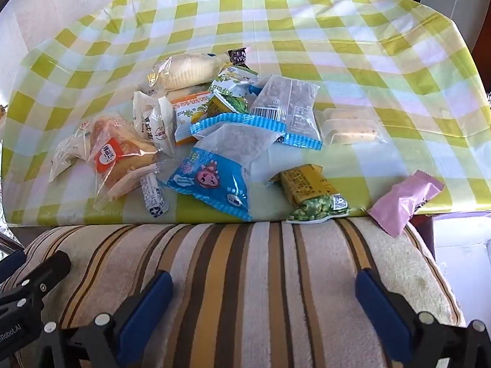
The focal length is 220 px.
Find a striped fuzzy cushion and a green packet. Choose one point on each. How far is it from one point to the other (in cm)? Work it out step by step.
Striped fuzzy cushion: pixel (264, 345), depth ≈ 8.0 cm
Green packet: pixel (316, 200), depth ≈ 15.2 cm
Offset in the image plane ≈ 7.4 cm
Depth offset = 15.2 − 8.0 = 7.2 cm
Straight-line distance = √(offset in the image plane² + depth offset²) = √(7.4² + 7.2²) = 10.3 cm
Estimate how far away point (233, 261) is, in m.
0.120
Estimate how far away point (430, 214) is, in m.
0.191
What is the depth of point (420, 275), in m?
0.113
